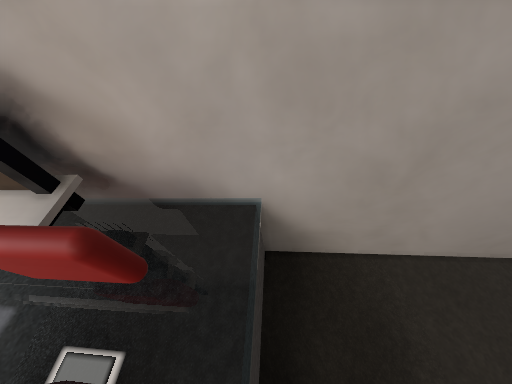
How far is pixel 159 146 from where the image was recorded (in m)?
0.81

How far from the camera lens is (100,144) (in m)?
0.82

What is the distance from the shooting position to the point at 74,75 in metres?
0.60

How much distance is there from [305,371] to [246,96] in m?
1.48

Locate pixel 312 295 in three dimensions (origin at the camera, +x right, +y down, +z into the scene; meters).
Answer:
(0.391, 0.717, 1.414)

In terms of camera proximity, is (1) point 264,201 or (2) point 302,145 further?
(1) point 264,201

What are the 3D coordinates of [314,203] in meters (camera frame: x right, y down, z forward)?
(0.301, 0.059, 1.051)

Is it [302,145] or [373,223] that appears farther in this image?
[373,223]

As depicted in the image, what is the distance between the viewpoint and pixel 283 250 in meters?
1.61

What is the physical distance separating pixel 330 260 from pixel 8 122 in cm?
184.9

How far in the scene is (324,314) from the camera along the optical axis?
1341 mm

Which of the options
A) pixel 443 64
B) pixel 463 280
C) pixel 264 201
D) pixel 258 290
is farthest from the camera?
pixel 463 280

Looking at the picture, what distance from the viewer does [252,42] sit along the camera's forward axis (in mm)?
504

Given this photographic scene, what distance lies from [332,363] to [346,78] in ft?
4.83

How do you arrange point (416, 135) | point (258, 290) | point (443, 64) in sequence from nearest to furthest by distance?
1. point (443, 64)
2. point (416, 135)
3. point (258, 290)

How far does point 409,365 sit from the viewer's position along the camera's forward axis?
115.5 centimetres

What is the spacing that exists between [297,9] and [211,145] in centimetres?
48.0

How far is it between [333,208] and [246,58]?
820mm

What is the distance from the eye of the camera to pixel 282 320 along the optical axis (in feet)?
4.42

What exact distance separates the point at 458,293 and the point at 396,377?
2.249 feet

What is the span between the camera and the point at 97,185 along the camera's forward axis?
1057 millimetres

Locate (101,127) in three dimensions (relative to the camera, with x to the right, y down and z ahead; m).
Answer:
(-0.568, -0.237, 0.750)

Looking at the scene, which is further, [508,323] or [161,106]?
[508,323]
